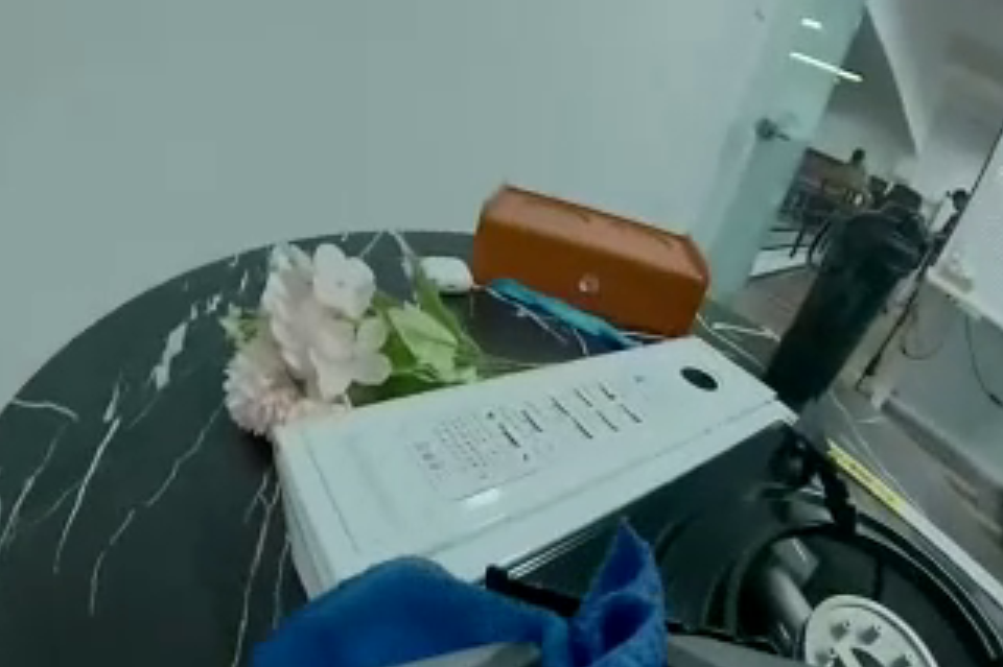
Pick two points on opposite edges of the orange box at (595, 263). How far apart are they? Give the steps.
Actual span: about 24.5 cm
Endpoints: (476, 228), (704, 296)
Span in pixels = sqrt((704 - 476)^2 + (296 - 228)^2) = 238 px
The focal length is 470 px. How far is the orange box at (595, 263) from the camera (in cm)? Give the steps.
Depth = focal length * actual span / span in pixels = 470 * 24.5 / 238 = 48.4 cm
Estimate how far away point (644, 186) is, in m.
1.416
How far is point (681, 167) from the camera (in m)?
1.495
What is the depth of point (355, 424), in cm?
16.8
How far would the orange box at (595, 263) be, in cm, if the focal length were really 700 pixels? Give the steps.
Depth = focal length * actual span / span in pixels = 700 * 24.5 / 238 = 72.1 cm
